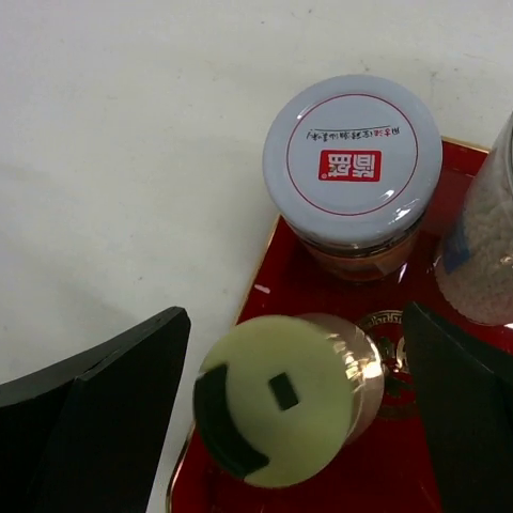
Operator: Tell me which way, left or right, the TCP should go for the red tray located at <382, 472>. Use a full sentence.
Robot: Aligning the TCP with the red tray located at <382, 472> requires a shift to the right.
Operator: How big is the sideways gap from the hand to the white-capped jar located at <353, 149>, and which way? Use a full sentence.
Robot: With respect to the gripper tips, the lateral displacement of the white-capped jar located at <353, 149> is 2.0cm right.
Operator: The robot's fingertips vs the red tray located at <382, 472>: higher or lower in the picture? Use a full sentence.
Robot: The robot's fingertips are higher in the picture.
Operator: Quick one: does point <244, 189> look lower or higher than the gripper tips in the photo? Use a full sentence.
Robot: In the photo, point <244, 189> appears higher than the gripper tips.
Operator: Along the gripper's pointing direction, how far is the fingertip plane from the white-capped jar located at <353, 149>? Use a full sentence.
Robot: To be level with the white-capped jar located at <353, 149>, the gripper must still advance 3.9cm.
